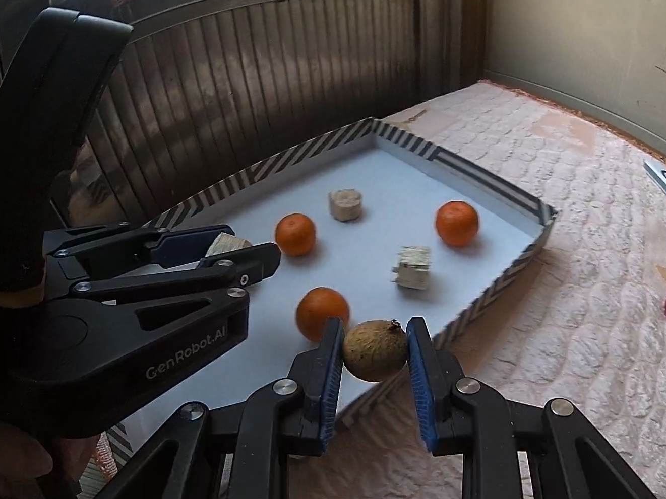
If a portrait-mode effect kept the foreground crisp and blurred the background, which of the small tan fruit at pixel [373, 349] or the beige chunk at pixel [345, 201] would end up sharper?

The small tan fruit.

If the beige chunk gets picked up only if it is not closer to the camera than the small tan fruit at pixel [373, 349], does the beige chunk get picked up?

Yes.

